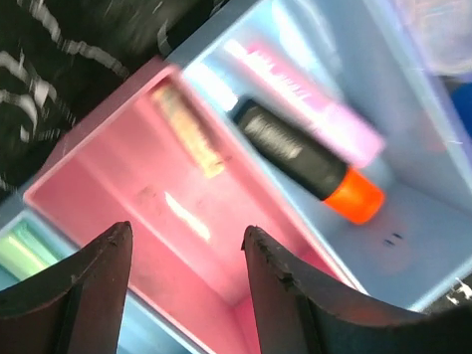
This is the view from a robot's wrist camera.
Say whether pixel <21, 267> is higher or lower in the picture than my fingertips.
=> In the picture, pixel <21, 267> appears lower than the fingertips.
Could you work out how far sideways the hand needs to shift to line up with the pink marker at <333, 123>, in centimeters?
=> The TCP must translate sideways to align with the pink marker at <333, 123>, by 7.7 centimeters right.
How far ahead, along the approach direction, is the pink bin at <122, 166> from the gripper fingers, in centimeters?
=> Depth-wise, along the approach, the pink bin at <122, 166> lies in front of the fingers by 6.3 centimeters.
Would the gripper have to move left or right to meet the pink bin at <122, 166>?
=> Relative to my fingers, the pink bin at <122, 166> is on my left.
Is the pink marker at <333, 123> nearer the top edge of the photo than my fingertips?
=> Yes.
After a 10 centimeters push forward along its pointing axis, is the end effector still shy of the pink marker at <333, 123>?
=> No.
